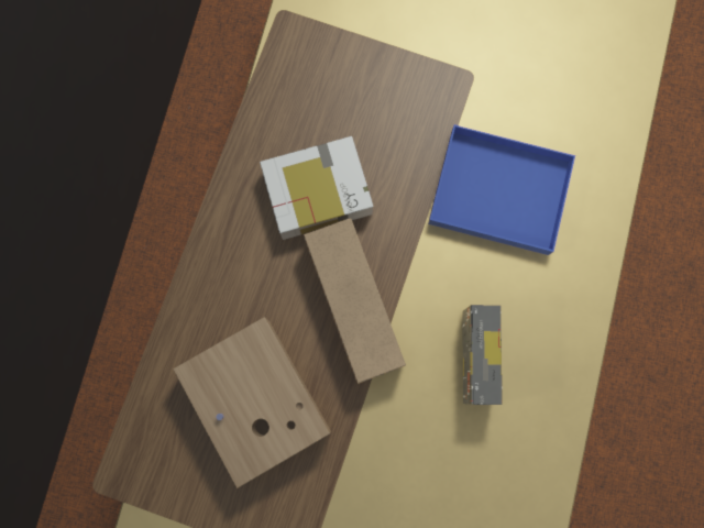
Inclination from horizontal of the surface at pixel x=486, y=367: 0 deg
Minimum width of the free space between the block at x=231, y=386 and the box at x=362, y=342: 5.3 centimeters
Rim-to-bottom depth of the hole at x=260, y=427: 3.4 centimeters
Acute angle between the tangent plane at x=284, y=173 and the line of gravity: 90 deg
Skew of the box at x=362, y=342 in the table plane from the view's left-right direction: 70 deg
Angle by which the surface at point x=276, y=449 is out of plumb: 90 deg
